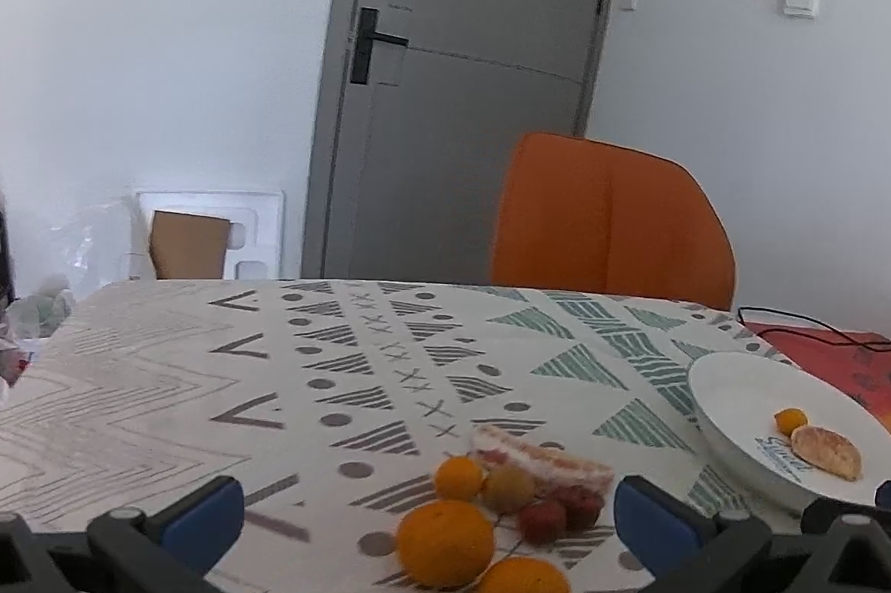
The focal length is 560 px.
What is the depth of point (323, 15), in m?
1.394
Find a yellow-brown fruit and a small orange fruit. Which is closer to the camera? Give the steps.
Yellow-brown fruit: pixel (507, 485), depth ≈ 28.1 cm
Small orange fruit: pixel (444, 540), depth ≈ 22.5 cm
Compare the depths: 22.5 < 28.1
Closer to the camera: small orange fruit
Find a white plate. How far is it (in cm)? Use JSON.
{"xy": [738, 393], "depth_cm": 41.4}
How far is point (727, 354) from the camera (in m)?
0.430
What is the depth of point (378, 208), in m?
1.707
